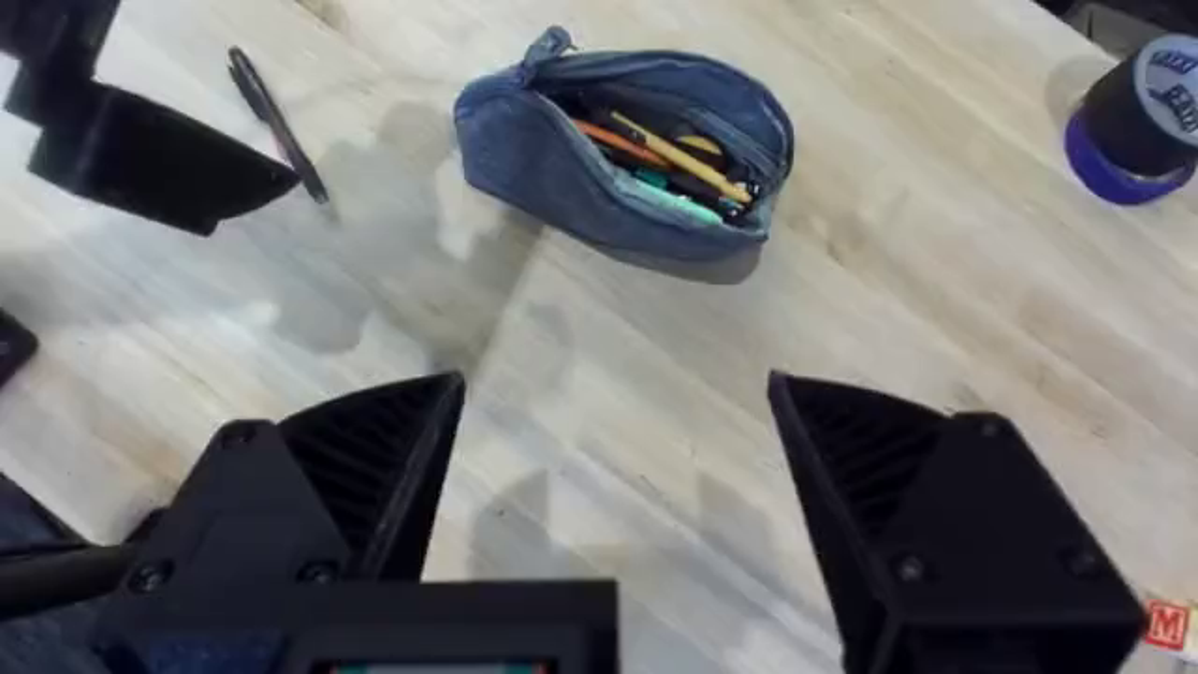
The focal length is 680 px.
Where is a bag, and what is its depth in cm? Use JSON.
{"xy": [534, 161], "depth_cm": 45.3}
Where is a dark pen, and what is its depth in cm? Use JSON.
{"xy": [248, 81], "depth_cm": 48.7}
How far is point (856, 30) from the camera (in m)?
0.566
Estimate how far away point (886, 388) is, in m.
0.498
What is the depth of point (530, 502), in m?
0.452
